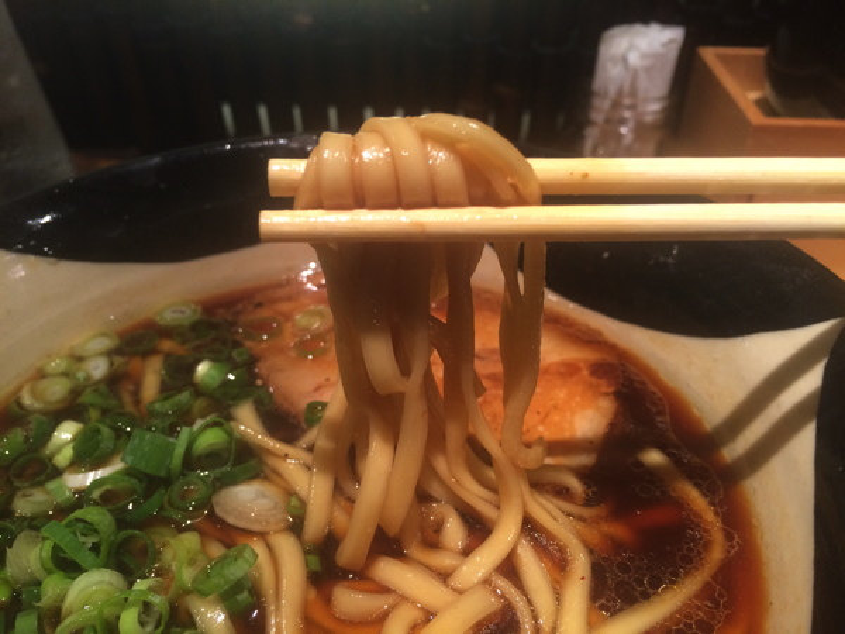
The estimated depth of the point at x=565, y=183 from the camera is 13.5 centimeters.
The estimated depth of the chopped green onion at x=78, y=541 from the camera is 15.1 centimeters.
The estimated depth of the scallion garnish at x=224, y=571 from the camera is 14.9 centimeters.
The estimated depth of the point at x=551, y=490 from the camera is 17.4 centimeters.
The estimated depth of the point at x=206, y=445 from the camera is 17.6 centimeters.
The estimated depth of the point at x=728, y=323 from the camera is 19.0 centimeters.
